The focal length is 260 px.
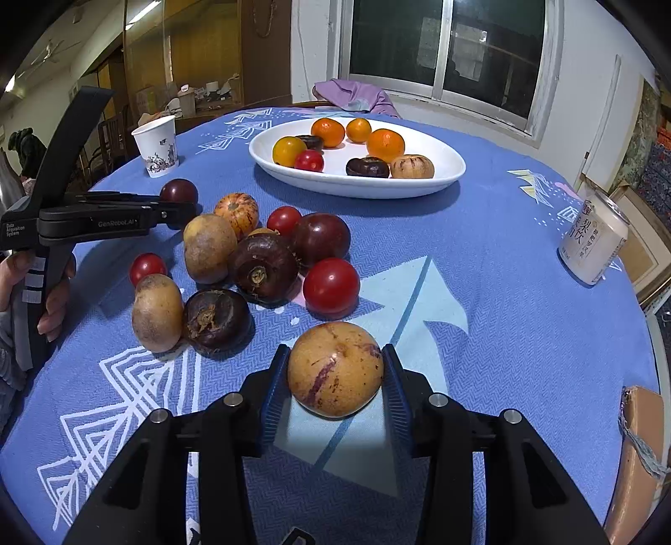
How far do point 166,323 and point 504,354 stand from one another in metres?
0.20

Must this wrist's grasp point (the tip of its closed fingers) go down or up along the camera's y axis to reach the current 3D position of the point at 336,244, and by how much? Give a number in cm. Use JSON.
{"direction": "up", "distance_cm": 6.2}

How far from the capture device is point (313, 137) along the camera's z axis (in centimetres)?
28.2

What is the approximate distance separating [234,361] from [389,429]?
0.293 ft

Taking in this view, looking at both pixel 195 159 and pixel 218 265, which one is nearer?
pixel 218 265

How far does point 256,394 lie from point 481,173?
0.40 metres

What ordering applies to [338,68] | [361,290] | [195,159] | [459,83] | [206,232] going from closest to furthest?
[206,232] → [361,290] → [195,159] → [459,83] → [338,68]

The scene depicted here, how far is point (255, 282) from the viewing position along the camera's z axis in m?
0.15

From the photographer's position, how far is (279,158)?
0.25 meters

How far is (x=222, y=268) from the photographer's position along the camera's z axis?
0.15 metres

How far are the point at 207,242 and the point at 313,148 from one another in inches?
8.01

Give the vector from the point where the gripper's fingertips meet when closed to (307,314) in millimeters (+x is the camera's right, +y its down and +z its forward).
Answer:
(-19, -20, 25)

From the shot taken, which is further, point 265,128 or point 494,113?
point 494,113

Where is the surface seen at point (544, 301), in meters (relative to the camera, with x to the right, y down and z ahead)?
(0.175, 0.013, 0.166)

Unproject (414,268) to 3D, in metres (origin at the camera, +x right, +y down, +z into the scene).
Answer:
(0.056, -0.012, 0.181)

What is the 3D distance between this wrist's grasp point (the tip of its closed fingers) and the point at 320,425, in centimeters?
3.7

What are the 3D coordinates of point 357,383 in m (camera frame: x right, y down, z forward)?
(0.008, 0.039, 0.098)

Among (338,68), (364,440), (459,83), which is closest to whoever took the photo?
(364,440)

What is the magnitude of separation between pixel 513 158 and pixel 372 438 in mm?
565

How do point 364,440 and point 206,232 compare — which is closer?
point 364,440

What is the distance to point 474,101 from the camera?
94.6 centimetres

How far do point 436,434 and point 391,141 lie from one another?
0.951ft

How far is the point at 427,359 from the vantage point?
13.5cm

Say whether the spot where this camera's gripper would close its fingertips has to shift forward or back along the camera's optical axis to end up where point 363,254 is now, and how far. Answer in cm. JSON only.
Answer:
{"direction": "forward", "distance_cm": 6.0}

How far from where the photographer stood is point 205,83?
3.674ft

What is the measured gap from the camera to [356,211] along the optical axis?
8.86 inches

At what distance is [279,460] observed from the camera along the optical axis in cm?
9.7
